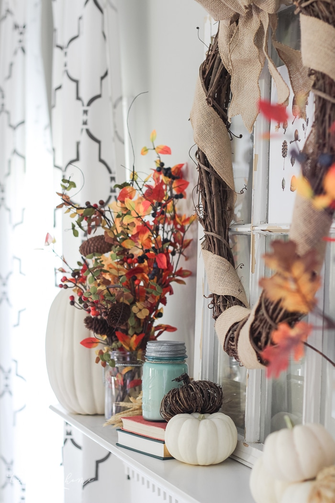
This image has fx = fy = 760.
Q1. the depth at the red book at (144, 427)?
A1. Roughly 129.4 centimeters

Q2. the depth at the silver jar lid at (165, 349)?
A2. Roughly 132.2 centimeters

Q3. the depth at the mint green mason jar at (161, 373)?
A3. Roughly 132.2 centimeters

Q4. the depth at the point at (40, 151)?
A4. Roughly 203.3 centimeters

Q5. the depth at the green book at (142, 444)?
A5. Roughly 129.2 centimeters

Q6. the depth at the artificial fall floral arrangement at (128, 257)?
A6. Roughly 145.5 centimeters

